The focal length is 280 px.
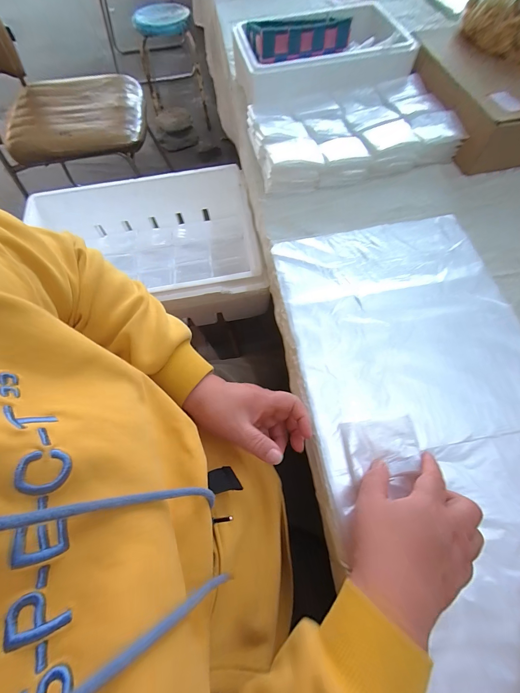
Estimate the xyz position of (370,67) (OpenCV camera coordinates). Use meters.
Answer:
(0.213, -0.542, 0.550)

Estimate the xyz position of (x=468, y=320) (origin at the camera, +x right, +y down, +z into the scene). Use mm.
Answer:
(282, -36, 384)

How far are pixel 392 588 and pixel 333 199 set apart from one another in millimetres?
499

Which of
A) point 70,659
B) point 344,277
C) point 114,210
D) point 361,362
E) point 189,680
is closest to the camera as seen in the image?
point 70,659

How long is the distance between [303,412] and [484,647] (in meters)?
0.253

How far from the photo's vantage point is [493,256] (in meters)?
0.432

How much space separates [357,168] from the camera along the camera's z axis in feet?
1.536

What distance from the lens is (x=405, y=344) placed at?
37.1cm

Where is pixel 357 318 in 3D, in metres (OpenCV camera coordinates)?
(0.131, -0.037, 0.379)

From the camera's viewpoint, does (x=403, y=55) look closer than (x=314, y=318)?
No

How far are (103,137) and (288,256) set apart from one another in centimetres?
78.7

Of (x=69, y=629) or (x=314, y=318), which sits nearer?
(x=69, y=629)

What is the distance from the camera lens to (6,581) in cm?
12.3

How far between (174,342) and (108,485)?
0.156 meters

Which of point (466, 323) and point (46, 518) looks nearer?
point (46, 518)

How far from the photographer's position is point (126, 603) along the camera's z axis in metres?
0.148

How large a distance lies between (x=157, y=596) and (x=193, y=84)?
85.91 inches

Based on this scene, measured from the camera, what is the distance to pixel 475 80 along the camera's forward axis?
1.821 feet

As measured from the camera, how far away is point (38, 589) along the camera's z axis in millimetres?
130

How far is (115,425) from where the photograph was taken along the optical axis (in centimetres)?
18.6

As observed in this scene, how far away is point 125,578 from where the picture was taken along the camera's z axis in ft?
0.504

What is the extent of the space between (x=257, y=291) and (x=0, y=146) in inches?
35.98

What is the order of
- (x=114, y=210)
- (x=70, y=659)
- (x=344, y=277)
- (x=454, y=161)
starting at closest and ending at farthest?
(x=70, y=659), (x=344, y=277), (x=454, y=161), (x=114, y=210)
